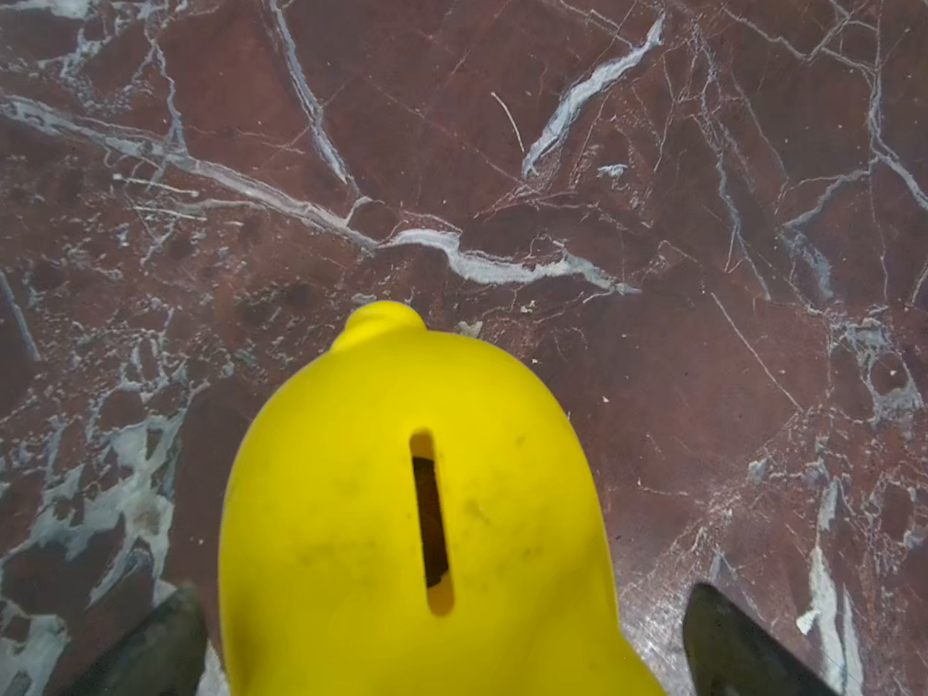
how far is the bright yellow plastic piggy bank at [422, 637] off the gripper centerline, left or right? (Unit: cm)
left 0.4
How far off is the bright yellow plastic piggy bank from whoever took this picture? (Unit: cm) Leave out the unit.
8.7
